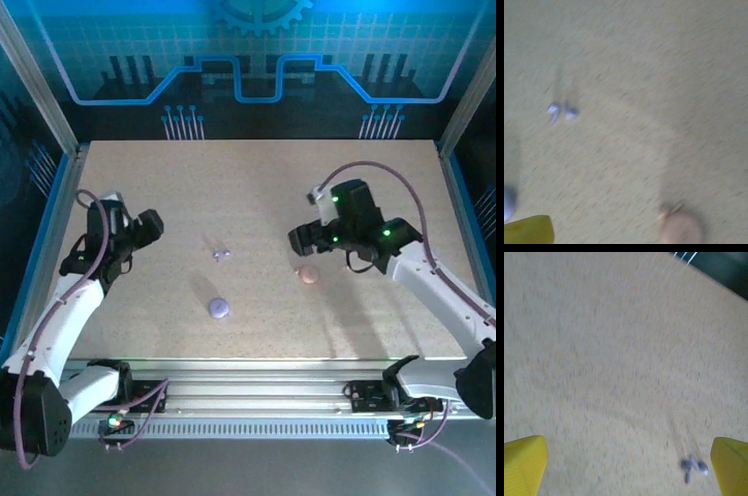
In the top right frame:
How would you describe where the pink case seen at (681, 233) is, relative to the fingers, on all three gripper axes (cm)? Right: 3.5 centimeters; down: 13.3 centimeters; forward: 11.5 centimeters
Is the earbuds seen at (553, 108) left or right of the gripper, and by how much (cm)? Left: 14.2 centimeters
From the camera, how far is the earbuds seen at (553, 108) (cm)? 33.7 centimeters
